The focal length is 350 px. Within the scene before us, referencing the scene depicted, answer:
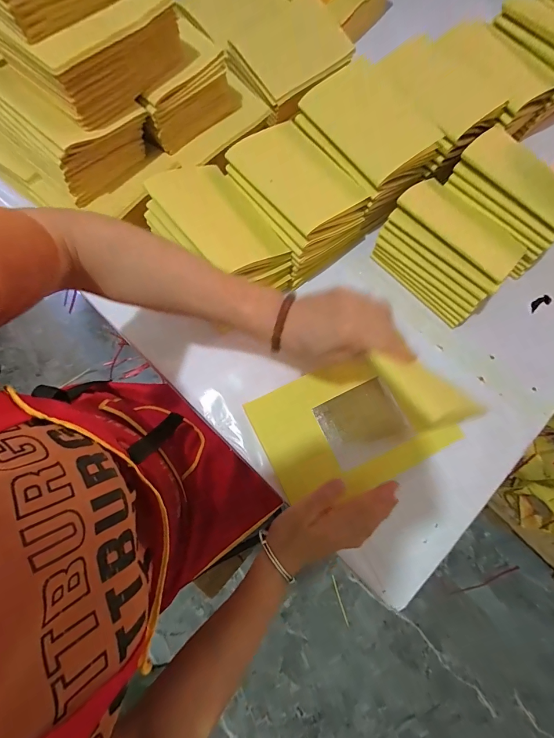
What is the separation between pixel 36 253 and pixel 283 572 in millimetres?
344

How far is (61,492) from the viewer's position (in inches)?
7.76

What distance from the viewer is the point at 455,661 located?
1.14 metres

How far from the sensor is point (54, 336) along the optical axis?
4.157 ft

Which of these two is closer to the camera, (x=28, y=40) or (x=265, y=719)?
(x=28, y=40)

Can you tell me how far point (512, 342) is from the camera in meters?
0.50

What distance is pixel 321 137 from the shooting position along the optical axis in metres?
0.47

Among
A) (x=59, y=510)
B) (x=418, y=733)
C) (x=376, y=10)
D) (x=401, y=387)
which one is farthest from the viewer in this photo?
(x=418, y=733)

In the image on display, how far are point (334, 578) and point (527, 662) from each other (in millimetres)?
685

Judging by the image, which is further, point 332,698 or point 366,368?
point 332,698

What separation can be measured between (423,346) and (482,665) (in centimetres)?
129.6

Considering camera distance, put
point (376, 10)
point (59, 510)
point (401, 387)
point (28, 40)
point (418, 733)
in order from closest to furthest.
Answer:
point (59, 510), point (401, 387), point (28, 40), point (376, 10), point (418, 733)

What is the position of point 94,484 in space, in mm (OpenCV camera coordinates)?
(-113, 72, 216)

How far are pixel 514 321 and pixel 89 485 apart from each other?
570 millimetres

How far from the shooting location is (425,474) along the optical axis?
445 millimetres

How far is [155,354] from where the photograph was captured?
19.19 inches

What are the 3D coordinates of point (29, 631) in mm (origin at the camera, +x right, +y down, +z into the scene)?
(-117, 125, 163)

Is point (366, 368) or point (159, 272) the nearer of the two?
point (159, 272)

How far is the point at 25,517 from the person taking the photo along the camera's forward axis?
179 mm

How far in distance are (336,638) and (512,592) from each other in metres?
0.68

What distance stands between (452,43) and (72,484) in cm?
71.6

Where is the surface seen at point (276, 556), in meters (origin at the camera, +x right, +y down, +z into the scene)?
(-0.001, 0.187, 0.341)

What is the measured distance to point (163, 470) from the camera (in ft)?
1.53
